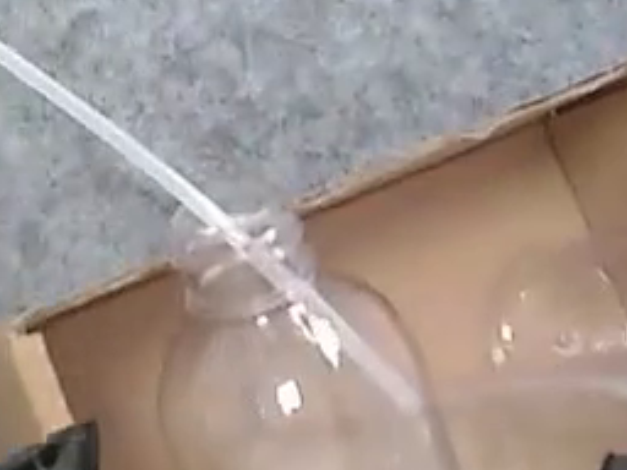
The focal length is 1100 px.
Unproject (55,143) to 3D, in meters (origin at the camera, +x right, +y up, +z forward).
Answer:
(-0.049, 0.017, 0.207)

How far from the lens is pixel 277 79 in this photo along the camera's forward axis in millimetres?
233

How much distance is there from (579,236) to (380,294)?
6.5cm

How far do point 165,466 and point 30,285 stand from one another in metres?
0.042

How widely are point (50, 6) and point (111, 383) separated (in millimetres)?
74

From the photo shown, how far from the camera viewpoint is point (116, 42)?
217mm

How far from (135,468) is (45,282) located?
3.8 centimetres

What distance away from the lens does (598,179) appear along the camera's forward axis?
25.4 centimetres

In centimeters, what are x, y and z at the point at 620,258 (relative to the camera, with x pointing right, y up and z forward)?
(6.9, -0.5, 25.6)

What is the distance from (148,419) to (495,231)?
9.2 cm

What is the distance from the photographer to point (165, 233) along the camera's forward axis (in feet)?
0.701

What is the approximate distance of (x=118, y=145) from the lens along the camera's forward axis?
0.698ft

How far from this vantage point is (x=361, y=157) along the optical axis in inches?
9.39

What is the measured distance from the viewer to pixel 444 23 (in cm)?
25.6

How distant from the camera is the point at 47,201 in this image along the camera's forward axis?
20.4 centimetres

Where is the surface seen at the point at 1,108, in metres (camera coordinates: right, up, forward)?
(-0.058, 0.024, 0.203)

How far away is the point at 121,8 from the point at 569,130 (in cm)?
10.4

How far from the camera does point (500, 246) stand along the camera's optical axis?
24.9 centimetres
